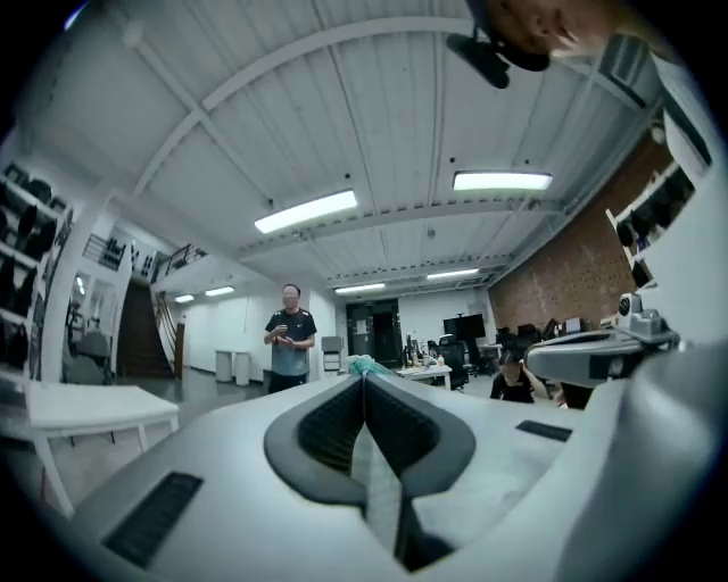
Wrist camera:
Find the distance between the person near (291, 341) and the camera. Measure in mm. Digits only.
1539
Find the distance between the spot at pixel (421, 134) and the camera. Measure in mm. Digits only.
1277
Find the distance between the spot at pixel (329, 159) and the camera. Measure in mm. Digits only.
1537
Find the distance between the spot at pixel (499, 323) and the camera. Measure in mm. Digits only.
4411
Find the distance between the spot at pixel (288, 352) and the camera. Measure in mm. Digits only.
1583
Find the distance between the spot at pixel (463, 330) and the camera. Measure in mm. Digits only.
4628
